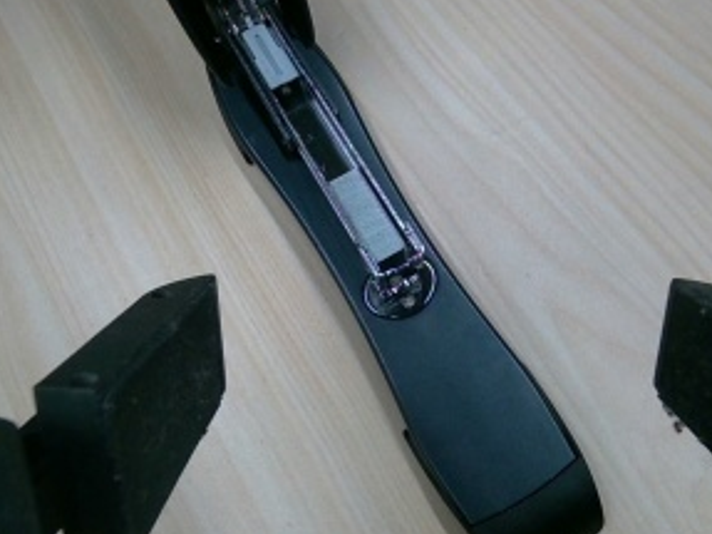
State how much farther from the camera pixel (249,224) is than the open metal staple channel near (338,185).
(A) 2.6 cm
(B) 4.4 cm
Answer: (B)
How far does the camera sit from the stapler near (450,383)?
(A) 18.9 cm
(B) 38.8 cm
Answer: (A)
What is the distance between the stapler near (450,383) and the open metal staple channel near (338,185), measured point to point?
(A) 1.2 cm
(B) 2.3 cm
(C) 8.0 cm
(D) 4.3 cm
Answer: (C)
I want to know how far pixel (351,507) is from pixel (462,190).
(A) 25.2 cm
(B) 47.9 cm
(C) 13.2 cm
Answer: (C)
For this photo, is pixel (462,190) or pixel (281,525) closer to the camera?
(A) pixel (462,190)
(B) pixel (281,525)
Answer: (B)
